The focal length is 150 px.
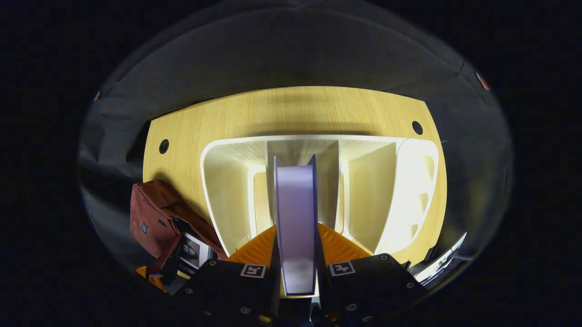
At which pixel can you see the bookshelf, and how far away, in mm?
[227,190], 224 mm

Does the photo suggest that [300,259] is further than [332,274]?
Yes

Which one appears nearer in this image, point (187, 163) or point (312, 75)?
point (312, 75)

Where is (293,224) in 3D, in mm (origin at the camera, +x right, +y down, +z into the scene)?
(1, 57, 118)

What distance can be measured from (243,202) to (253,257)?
0.735 feet

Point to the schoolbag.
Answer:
(154, 217)

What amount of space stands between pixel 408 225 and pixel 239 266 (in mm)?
250

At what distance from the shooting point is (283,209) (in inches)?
4.75

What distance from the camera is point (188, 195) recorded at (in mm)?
325

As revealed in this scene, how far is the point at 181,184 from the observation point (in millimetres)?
329

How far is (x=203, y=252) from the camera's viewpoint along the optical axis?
268 mm

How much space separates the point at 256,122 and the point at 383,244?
401mm

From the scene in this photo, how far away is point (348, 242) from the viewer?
99mm

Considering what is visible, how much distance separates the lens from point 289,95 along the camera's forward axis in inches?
14.20

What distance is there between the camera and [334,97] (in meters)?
0.359

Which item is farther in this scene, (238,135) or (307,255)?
(238,135)

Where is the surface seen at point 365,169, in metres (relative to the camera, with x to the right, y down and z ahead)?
(0.134, 0.006, 0.249)

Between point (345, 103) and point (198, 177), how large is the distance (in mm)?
463

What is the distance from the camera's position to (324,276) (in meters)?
0.062
